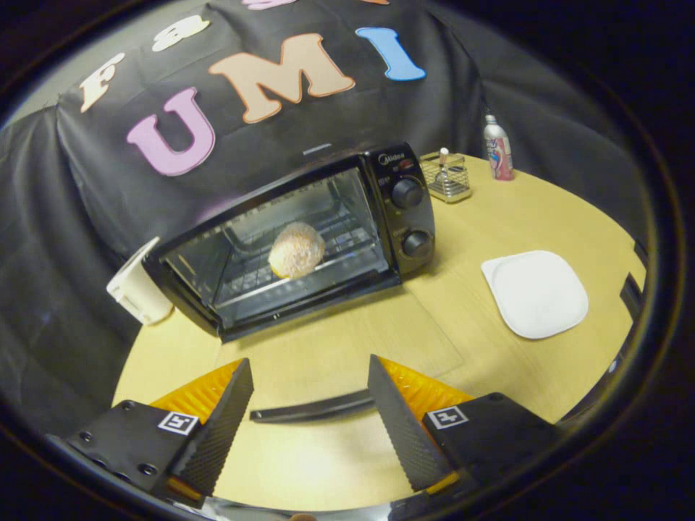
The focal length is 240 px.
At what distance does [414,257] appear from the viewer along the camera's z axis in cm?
27.9

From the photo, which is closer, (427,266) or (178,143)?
(427,266)

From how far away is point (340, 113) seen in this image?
0.559m

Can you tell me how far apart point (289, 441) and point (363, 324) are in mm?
180

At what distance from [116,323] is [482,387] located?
1.041m

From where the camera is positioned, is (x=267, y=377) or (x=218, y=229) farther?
(x=267, y=377)

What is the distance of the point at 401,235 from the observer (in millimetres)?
260

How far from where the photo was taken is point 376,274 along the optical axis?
293 mm

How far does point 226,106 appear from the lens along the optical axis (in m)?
0.463

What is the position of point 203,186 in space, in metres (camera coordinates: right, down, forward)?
(-0.435, -0.274, 0.606)

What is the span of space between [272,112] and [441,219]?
0.542 metres

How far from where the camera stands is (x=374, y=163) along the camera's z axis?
8.09 inches

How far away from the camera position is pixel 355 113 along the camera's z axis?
22.37 inches

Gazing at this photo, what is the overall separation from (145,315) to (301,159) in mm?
636

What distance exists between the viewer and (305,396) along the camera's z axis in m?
0.213

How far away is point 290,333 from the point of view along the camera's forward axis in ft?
0.963

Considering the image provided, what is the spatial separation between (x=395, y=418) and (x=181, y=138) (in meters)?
0.824

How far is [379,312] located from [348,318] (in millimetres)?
40

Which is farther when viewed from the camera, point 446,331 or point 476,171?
point 476,171

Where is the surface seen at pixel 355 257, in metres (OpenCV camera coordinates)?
(0.011, -0.004, 0.305)

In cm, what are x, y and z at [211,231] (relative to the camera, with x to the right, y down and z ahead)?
(-13.1, -3.4, 20.2)

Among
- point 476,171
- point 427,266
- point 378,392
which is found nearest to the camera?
point 378,392

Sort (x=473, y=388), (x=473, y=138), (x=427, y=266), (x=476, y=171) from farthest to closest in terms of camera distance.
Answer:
(x=473, y=138)
(x=476, y=171)
(x=427, y=266)
(x=473, y=388)
